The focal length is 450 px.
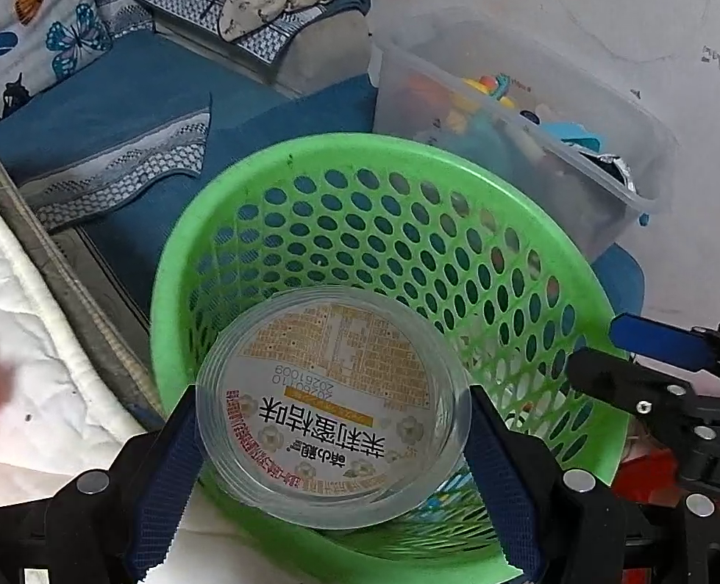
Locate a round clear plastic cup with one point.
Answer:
[334,411]

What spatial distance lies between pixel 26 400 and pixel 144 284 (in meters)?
0.409

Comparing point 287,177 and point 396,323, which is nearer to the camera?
point 396,323

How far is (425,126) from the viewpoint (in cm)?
57.5

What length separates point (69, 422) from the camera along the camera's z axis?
6.06 inches

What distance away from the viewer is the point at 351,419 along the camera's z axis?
4.23 inches

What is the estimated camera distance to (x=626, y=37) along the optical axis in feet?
1.830

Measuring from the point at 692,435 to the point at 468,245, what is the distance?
0.238 meters

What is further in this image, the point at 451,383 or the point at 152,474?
the point at 451,383

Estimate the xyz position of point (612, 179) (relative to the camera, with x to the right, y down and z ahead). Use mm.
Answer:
(286, -123, 440)

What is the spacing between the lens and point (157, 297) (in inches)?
7.30

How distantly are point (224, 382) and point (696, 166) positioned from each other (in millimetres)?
823

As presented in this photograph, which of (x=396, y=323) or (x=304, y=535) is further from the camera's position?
(x=304, y=535)

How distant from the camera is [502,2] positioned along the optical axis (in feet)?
2.151

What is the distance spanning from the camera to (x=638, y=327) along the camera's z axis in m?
0.196

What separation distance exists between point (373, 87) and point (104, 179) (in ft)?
1.879

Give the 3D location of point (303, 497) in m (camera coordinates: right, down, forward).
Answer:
(-0.012, 0.047, 0.095)

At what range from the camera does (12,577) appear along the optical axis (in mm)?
50
